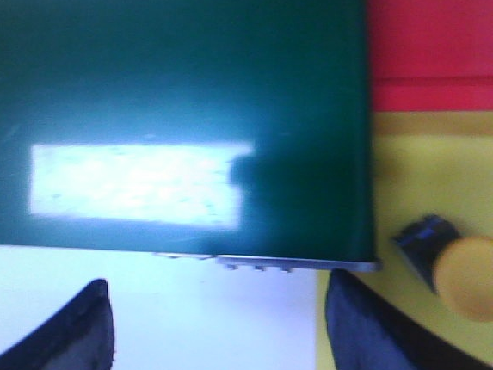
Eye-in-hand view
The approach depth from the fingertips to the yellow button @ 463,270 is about 6.9 cm.
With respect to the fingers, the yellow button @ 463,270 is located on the right.
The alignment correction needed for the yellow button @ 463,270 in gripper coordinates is 11.1 cm right and 3.0 cm down.
